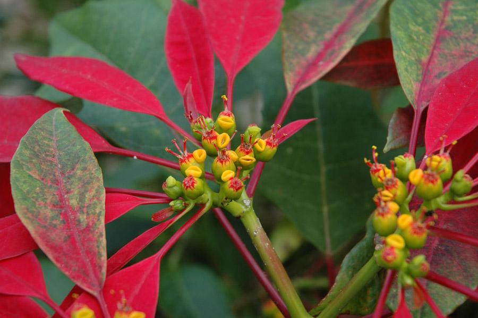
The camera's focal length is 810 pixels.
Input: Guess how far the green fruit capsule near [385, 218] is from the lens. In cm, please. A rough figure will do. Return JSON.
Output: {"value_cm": 23}
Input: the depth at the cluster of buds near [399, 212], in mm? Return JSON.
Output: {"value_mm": 241}
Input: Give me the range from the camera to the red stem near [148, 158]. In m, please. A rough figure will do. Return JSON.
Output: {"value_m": 0.27}
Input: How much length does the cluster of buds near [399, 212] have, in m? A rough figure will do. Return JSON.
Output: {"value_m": 0.04}
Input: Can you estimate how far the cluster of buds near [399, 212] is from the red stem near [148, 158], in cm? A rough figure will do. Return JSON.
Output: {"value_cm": 8}
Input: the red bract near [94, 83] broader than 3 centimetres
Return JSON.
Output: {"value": false}
